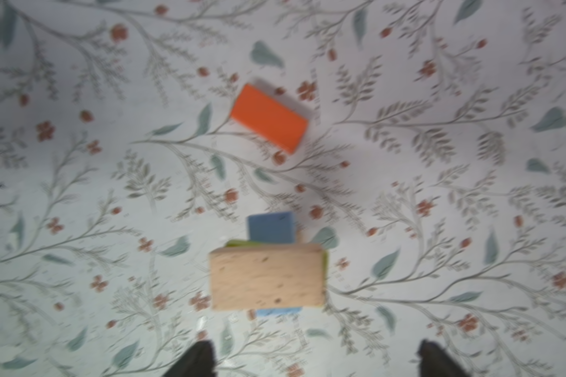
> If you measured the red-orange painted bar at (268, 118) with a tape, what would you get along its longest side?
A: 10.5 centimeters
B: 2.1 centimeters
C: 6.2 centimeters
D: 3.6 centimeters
C
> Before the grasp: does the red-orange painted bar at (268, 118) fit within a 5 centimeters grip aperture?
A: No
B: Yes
B
